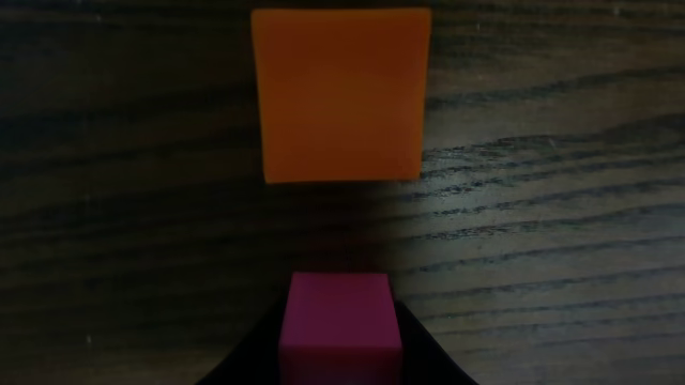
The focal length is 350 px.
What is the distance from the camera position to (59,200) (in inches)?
3.36

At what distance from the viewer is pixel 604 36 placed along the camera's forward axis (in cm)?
7.7

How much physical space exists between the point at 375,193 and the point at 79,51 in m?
0.073

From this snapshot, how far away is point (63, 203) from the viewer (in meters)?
0.086

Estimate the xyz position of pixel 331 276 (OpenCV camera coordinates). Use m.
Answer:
(-0.001, 0.022, 0.094)

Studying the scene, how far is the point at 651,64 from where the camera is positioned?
7.9cm

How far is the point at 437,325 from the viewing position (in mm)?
104

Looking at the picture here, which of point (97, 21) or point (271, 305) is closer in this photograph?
point (97, 21)

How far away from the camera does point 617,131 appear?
0.084 m

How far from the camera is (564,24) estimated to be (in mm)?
75

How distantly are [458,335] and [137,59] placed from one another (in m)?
0.112

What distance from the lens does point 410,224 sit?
0.091 meters

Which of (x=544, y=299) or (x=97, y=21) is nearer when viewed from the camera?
(x=97, y=21)

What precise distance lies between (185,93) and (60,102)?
0.028 meters

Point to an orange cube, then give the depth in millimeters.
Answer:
(341, 95), 53 millimeters

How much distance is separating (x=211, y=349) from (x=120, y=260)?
3.7 centimetres

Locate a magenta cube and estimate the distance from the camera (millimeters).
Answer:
(341, 313), 79 millimeters

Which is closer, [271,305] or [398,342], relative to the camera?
[398,342]

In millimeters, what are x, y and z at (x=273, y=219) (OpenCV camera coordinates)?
(-16, 7, 89)
